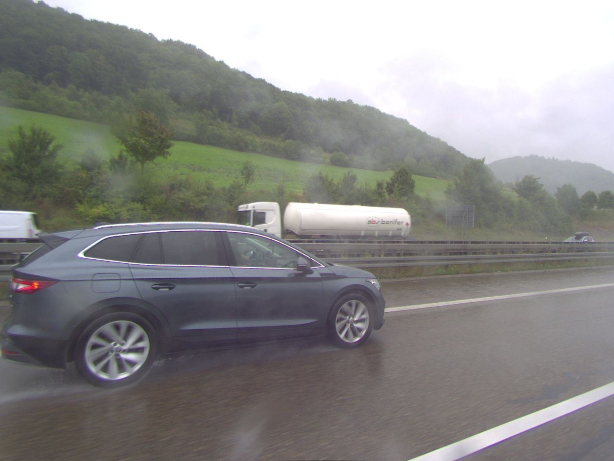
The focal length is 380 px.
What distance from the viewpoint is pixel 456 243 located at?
14.2 m

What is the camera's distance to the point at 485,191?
182 ft

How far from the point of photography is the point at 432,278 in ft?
44.5

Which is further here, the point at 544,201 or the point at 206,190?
the point at 544,201

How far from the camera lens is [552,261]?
17.5 m

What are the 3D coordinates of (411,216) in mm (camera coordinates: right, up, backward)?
(8021, 1020, -28605)

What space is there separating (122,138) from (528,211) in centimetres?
5947

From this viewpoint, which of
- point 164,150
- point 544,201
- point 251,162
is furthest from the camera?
point 544,201

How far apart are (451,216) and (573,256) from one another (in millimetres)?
29025

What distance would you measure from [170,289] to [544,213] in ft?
233

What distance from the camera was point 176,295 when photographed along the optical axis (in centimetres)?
395

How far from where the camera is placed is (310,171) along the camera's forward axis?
3998 cm

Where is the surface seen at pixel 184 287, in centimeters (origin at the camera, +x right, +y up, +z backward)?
(-128, -57, -403)

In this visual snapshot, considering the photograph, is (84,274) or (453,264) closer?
(84,274)

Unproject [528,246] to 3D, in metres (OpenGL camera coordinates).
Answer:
(10.45, -0.74, -17.24)

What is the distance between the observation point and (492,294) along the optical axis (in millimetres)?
9150

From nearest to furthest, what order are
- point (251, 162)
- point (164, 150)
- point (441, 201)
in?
point (164, 150)
point (251, 162)
point (441, 201)

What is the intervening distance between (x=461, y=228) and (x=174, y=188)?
116ft

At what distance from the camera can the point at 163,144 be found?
3672 cm

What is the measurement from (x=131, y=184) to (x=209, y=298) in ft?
99.9

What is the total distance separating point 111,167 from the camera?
3429 centimetres

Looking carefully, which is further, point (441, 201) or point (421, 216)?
point (441, 201)

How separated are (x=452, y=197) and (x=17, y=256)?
55386 mm
